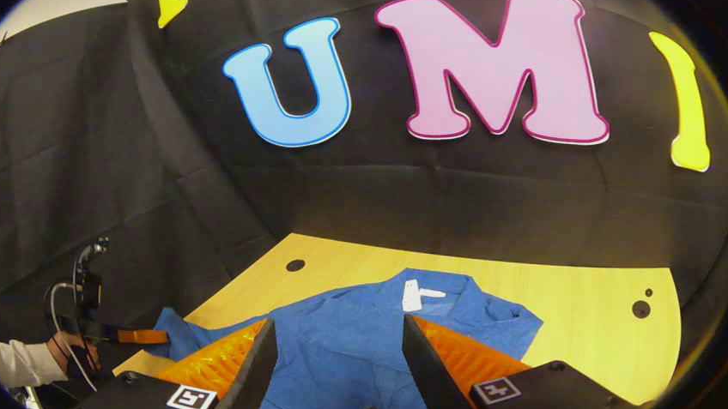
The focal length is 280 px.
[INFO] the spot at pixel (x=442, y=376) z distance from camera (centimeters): 8.3
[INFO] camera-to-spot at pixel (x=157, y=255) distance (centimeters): 77.3
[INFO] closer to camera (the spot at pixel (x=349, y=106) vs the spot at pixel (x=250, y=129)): spot at pixel (x=349, y=106)
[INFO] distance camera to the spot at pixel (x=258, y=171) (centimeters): 72.8
